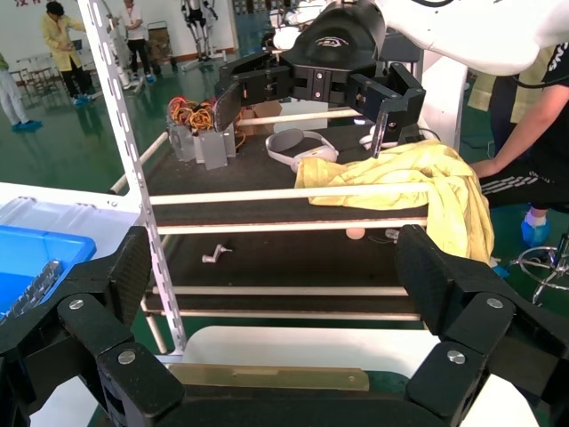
What is the distance between the camera and the black cart seen at (300, 257)?
173.8cm.
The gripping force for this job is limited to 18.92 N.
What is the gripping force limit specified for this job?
18.92 N
How far is pixel (365, 205) beyond pixel (262, 365) as seen from the camera?
53.3cm.
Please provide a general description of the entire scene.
A robotic gripper is positioned before a shelving unit with dark shelves and light-coloured rails, on which a yellow cloth, a pair of headphones and several other items rest. Another robotic arm extends over the unit from above, and a blue container is visible at the left. Several people are present in the surrounding room, which has a green floor.
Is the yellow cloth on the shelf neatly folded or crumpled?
Crumpled and draped
Measure how much further back pixel (111, 242) is relative to pixel (503, 316).
47.7cm.
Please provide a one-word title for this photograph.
Robotics
